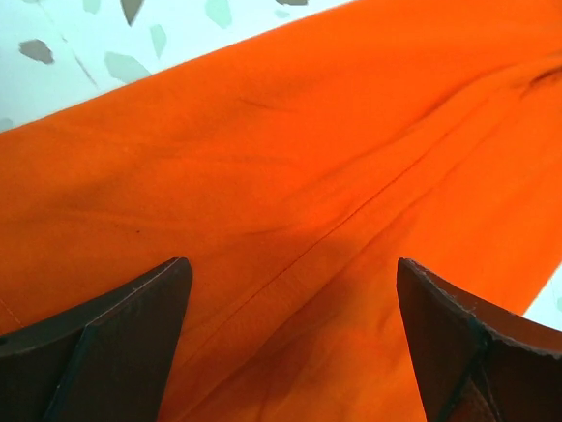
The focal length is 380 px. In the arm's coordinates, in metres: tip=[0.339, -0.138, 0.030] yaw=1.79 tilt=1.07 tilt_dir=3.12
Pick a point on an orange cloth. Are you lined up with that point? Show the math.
Orange cloth: at (424, 120)
Spot straight below the gripper: (274, 268)
Error right in the picture ≈ 0.086 m
Error up in the picture ≈ 0.084 m
Picture right, in the arm's axes = (cos(yaw), sin(yaw)) = (cos(1.79), sin(1.79)) = (-0.217, 0.976)
Picture up, in the arm's axes = (-sin(yaw), cos(yaw)) = (-0.976, -0.217)
Move = error right × picture right + error up × picture up = 0.086 × (-0.217, 0.976) + 0.084 × (-0.976, -0.217) = (-0.101, 0.066) m
Goal = tip + move = (0.339, -0.138) + (-0.101, 0.066) = (0.238, -0.072) m
Distance to move = √((-0.101)² + 0.066²) = 0.121 m
Lined up (within 0.02 m)? 0.121 ≥ 0.02, so no
